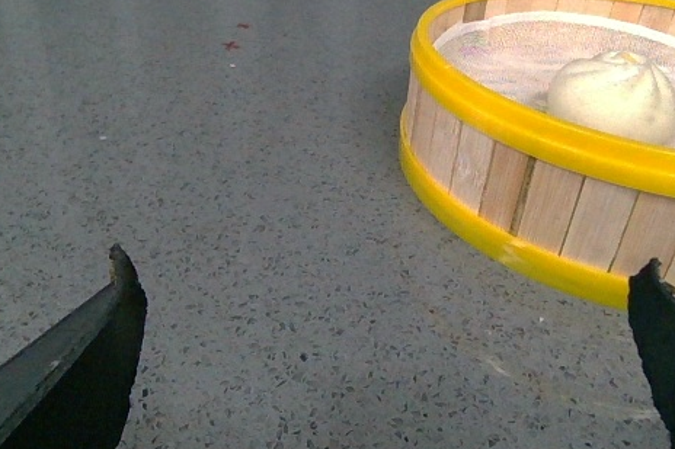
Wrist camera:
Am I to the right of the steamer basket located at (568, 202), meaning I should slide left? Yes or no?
no
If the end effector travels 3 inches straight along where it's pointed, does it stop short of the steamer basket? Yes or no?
yes
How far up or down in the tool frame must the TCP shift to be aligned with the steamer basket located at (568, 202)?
1.7 inches down
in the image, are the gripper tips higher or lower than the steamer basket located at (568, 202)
lower
